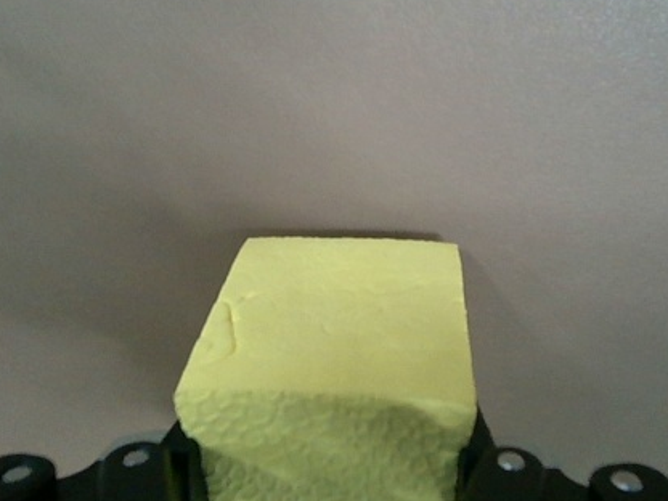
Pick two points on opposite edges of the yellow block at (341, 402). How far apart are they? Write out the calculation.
Real size ≈ 5.6 cm
Edge pixels: (175, 402), (474, 402)
Size in the image = 474 − 175 = 299 px
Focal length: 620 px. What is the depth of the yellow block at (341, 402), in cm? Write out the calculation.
Depth = focal length × real size / size in the image = 620 × 5.6 / 299 = 11.6 cm
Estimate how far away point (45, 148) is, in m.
0.170
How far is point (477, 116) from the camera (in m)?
0.167
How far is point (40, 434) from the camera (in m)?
0.198
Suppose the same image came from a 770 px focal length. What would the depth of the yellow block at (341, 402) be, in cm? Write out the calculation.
Depth = focal length × real size / size in the image = 770 × 5.6 / 299 = 14.4 cm
